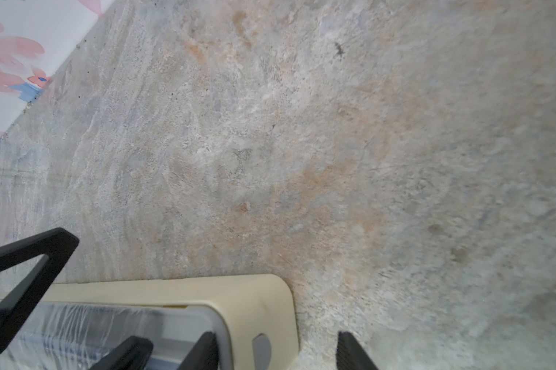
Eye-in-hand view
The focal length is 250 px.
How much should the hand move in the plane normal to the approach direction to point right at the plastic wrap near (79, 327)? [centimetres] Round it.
The gripper should go 12cm left and 4cm down.
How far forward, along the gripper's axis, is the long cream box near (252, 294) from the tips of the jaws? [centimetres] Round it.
3cm more.
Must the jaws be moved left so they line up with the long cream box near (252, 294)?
yep
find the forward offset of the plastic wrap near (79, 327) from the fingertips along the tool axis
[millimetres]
38mm forward.
